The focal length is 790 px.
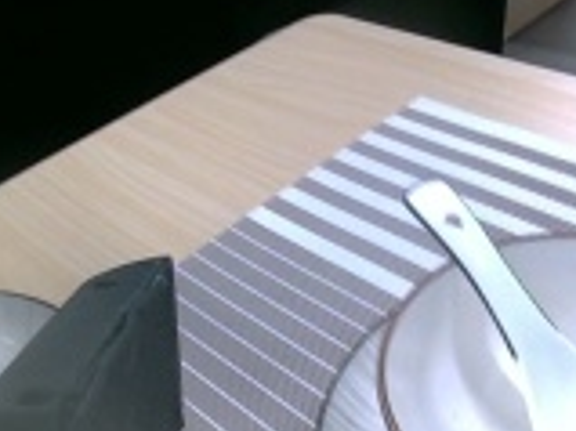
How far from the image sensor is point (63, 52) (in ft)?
4.422

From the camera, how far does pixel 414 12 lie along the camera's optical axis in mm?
1506

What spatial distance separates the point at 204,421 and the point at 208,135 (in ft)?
0.776

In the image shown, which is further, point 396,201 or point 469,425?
point 396,201

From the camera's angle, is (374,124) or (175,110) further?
(175,110)

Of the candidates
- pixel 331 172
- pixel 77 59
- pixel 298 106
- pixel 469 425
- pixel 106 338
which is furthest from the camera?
pixel 77 59

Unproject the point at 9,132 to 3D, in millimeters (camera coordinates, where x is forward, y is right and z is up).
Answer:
(1349, -459, 136)

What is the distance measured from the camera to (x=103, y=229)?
454 millimetres

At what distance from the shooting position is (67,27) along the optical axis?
133.6 cm

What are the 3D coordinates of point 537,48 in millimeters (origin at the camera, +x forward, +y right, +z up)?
(1919, 616, 409)

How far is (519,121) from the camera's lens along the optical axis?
461mm

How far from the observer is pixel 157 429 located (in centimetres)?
7.9

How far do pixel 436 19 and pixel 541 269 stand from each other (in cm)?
132.1

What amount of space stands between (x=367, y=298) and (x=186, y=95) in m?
0.260

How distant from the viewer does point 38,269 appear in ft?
1.425

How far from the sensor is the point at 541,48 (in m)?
1.914

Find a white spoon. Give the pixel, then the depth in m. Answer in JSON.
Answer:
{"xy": [523, 320], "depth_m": 0.247}
